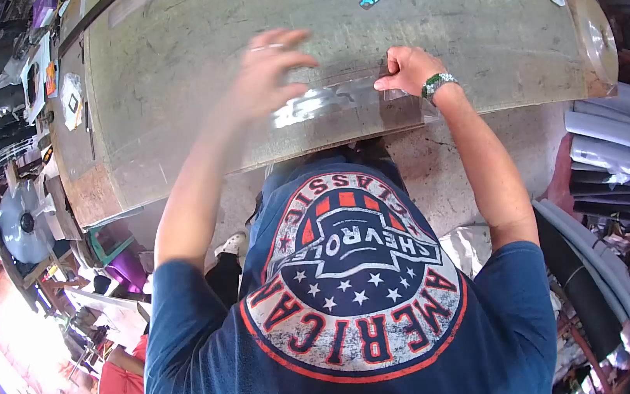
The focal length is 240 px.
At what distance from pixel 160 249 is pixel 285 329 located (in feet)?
0.707

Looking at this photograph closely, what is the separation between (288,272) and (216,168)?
0.549 ft

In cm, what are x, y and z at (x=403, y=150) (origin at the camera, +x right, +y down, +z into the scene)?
(49.0, -25.4, 124.3)

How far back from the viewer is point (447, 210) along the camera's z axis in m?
1.381

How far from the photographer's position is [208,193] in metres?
0.298

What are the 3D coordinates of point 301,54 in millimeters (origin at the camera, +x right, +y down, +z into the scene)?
(-21, -203, 299)

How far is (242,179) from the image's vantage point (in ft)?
4.366

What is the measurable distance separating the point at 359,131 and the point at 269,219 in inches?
8.88

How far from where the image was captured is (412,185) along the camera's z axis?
4.352ft

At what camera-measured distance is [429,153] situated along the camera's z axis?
1233 mm

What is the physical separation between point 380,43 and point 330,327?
43.7 cm

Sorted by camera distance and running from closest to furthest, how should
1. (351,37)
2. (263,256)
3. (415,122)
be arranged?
(263,256) → (351,37) → (415,122)

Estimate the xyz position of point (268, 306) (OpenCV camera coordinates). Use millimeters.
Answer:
(-41, 97, 194)

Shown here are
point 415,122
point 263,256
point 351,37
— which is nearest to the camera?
point 263,256

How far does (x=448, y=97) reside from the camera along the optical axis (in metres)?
0.271

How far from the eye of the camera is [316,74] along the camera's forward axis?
38.4 cm

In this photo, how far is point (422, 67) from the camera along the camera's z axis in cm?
29.2

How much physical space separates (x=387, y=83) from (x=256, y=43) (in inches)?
8.86

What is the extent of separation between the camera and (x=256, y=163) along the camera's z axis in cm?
45.0

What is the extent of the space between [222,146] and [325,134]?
0.200 meters

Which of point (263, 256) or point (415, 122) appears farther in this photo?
point (415, 122)

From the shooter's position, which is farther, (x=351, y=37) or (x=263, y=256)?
(x=351, y=37)
